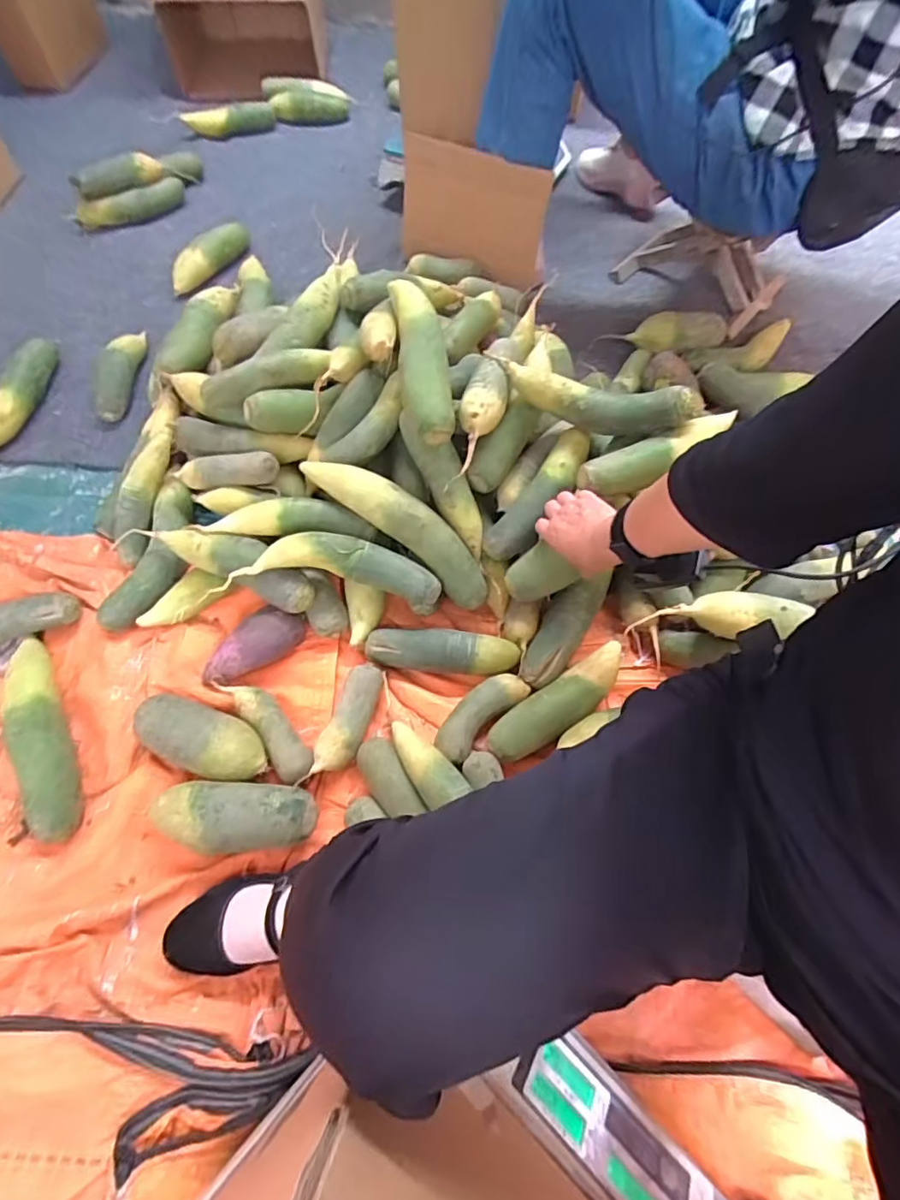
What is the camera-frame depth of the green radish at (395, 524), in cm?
71.9
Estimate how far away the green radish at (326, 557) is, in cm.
70.4
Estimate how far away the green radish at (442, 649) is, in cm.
72.6
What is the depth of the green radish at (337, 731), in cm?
68.0
